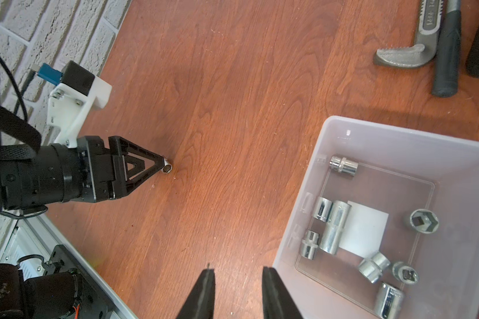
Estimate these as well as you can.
approach-axis distance from the fingertips to the pipe wrench at (403, 53):
17.3 cm
approach-axis distance from the fingertips to the translucent storage box at (370, 185):
11.0 cm
approach-axis distance from the fingertips to the hammer handle at (447, 60):
15.1 cm
L/R of the hammer handle at (447, 60) w.r.t. gripper:
right
up-down alignment to the hammer handle at (447, 60), tool frame:
up 9.3 cm
side shift to align with the pipe wrench at (403, 53):
right 17.1 cm
